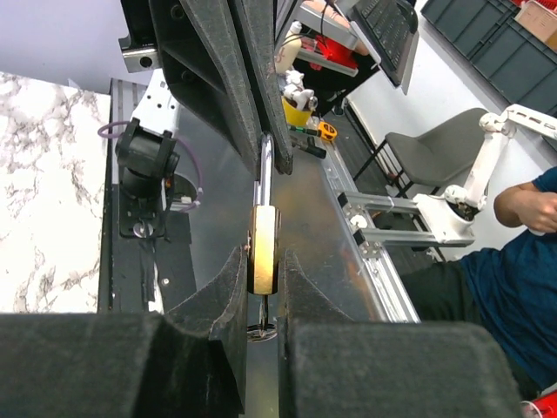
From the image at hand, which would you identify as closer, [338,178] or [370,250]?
[370,250]

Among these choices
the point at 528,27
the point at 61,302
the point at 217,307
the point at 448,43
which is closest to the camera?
the point at 217,307

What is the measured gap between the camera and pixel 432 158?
2.236 m

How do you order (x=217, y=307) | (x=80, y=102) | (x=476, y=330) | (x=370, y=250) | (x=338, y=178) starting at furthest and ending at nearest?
(x=338, y=178)
(x=370, y=250)
(x=80, y=102)
(x=217, y=307)
(x=476, y=330)

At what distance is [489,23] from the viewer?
6.598 feet

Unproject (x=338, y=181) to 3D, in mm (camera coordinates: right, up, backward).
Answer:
(150, 83, -895)

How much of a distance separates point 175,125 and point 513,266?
84.8cm

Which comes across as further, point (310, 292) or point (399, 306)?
point (399, 306)

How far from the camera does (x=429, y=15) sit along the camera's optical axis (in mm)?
2370

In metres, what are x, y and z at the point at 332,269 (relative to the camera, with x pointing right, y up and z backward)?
(0.108, -0.116, -0.706)

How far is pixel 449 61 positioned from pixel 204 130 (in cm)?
212.9

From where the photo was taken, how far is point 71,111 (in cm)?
64.6

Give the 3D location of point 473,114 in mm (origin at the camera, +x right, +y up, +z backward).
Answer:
(1184, 605, -2072)

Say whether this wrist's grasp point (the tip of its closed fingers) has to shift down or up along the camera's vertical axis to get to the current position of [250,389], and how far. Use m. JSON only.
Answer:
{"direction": "down", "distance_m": 0.234}

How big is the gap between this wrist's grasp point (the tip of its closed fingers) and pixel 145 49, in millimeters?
117

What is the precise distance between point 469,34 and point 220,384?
2.642m

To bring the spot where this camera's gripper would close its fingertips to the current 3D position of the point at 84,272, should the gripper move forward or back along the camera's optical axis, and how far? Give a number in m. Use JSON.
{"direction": "forward", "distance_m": 0.333}

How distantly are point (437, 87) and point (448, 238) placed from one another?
1834 mm

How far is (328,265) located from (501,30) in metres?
2.079

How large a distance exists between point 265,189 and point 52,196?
528mm

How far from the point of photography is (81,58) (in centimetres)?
68.7

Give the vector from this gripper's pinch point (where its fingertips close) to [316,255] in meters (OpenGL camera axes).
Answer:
(0.080, -0.069, -0.558)

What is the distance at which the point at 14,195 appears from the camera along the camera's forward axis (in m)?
0.501

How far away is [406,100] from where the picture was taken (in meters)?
2.565

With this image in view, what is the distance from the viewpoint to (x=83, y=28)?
2.107ft

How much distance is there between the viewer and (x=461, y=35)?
7.105ft
